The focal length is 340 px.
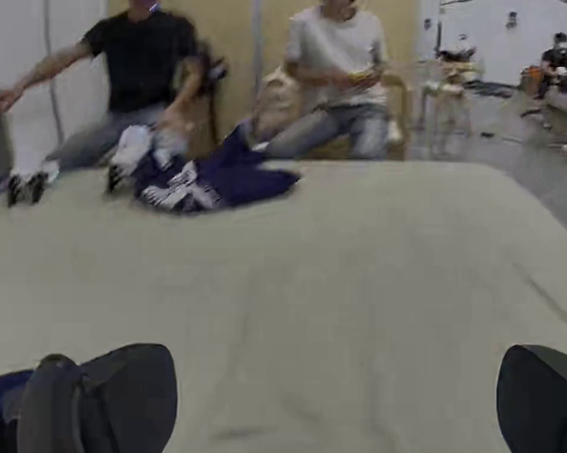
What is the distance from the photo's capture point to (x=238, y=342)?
0.50 m

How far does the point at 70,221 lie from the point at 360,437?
899mm

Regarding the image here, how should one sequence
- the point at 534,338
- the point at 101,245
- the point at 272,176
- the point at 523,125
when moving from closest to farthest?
the point at 534,338 → the point at 101,245 → the point at 272,176 → the point at 523,125

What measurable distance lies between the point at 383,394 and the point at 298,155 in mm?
1162

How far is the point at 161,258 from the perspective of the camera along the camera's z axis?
70.3 cm

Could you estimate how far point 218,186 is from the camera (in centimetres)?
87.6

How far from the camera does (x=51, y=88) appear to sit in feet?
4.83

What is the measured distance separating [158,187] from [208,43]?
4.561 ft

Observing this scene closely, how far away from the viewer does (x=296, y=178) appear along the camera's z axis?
960 millimetres

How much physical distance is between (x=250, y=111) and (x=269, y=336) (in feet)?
5.91

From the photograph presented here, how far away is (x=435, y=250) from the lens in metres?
0.66

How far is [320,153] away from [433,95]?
227.0 centimetres

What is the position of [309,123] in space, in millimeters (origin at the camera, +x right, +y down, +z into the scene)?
(105, -447, 1420)

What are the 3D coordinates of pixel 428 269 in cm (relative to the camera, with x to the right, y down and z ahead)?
(27.6, 8.8, 61.4)

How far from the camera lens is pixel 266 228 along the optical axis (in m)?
0.78

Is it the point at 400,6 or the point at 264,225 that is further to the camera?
the point at 400,6

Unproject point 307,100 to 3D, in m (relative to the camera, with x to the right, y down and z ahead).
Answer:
(0.105, -0.588, 1.510)

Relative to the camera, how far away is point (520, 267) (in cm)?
57.9

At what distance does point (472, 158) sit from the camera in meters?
2.46

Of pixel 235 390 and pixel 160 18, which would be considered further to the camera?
pixel 160 18

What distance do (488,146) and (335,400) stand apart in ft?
10.15

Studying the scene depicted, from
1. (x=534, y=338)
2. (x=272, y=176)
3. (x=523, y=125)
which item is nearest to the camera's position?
(x=534, y=338)

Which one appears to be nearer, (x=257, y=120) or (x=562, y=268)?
(x=562, y=268)
